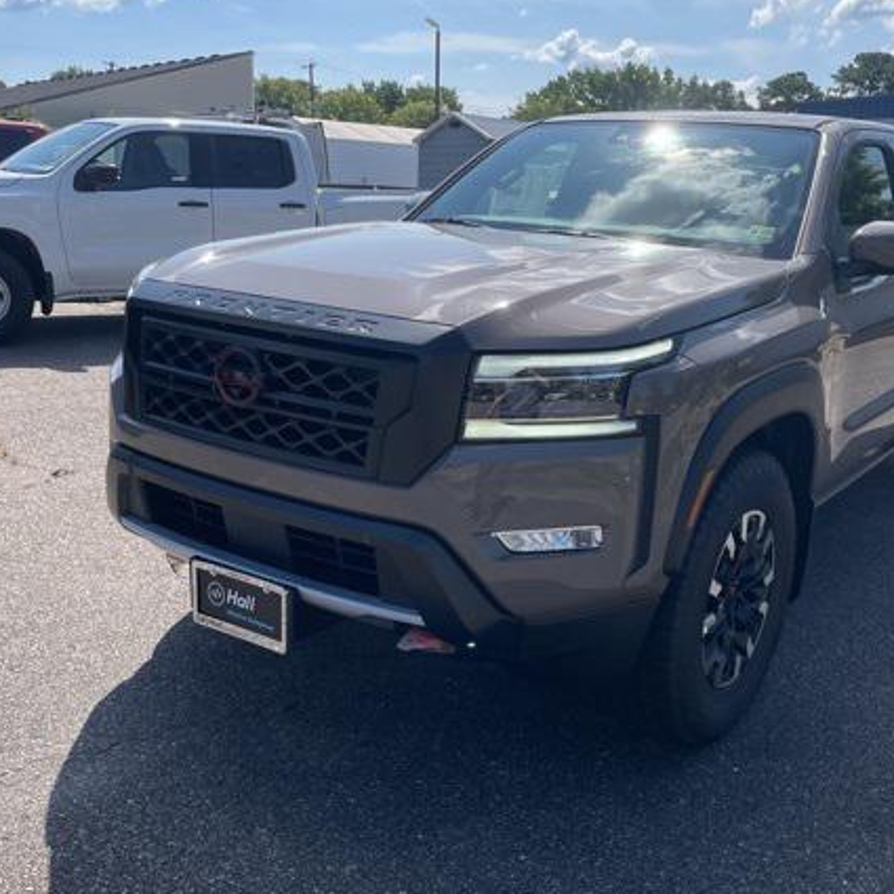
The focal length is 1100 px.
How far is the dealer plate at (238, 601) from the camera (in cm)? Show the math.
Edges: (189, 588), (289, 623)
True span ≈ 27.1 cm
Span in the image = √((289 - 189)² + (623 - 588)²) = 106 px
Depth = focal length · true span / span in the image = 1100 · 27.1 / 106 = 281.2 cm
